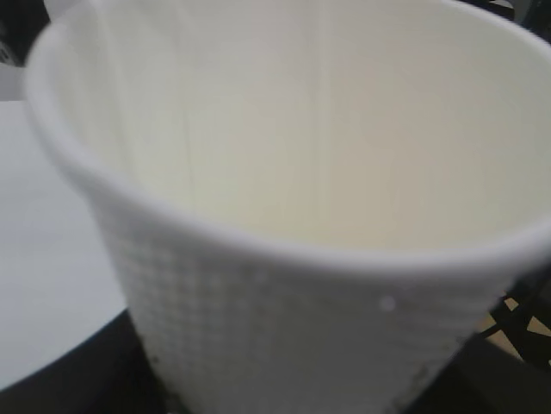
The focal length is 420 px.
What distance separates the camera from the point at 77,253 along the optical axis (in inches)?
15.20

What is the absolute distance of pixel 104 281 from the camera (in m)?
0.36

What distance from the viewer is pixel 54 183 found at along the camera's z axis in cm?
46.7

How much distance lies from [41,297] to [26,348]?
47 millimetres

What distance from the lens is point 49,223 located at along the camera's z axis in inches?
16.32

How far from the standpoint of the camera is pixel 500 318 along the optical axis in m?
0.37

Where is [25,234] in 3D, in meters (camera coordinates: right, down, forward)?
(-0.235, 0.039, 0.402)

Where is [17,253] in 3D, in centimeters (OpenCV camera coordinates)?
(-23.1, 5.4, 38.3)

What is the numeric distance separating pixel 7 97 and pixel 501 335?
0.68 m

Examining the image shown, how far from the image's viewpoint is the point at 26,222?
41.5cm

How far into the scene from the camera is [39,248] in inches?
15.28

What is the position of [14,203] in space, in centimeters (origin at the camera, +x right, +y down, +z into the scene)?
(-26.6, 1.1, 43.4)

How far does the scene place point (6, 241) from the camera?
0.39 metres

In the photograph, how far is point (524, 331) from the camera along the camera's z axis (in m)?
0.36
